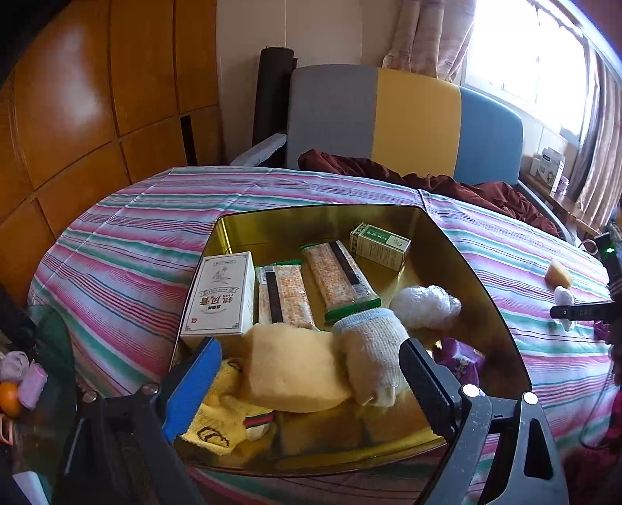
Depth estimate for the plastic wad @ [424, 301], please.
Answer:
20.3 centimetres
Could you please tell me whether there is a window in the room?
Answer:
Yes, there is a bright window at the upper right.
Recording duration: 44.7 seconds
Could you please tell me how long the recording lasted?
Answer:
44.7 seconds
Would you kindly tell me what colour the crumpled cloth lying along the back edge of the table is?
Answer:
The crumpled cloth is dark reddish-brown.
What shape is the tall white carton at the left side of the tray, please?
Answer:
A rectangular box
